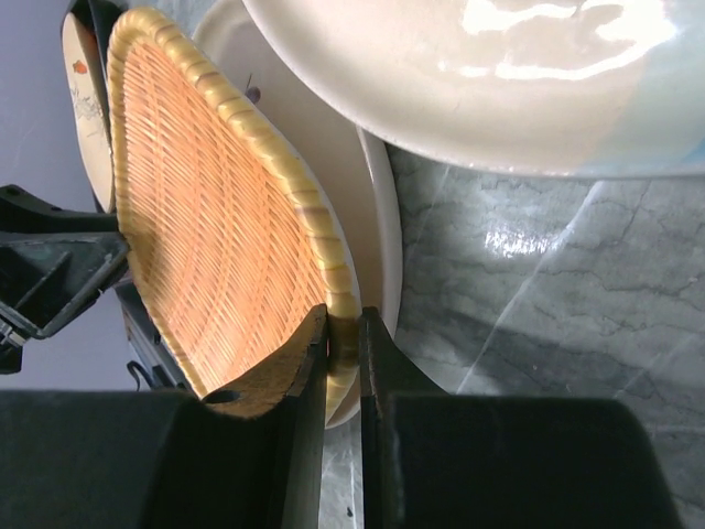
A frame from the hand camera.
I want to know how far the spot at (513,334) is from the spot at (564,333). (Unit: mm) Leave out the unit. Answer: 16
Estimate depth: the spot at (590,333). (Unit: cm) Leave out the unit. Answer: 10.7
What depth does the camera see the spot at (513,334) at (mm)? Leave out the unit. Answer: 125
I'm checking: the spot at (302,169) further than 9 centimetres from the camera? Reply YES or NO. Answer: YES.
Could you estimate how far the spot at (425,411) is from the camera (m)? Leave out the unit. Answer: 0.033
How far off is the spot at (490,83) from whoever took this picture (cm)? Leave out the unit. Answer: 6.2
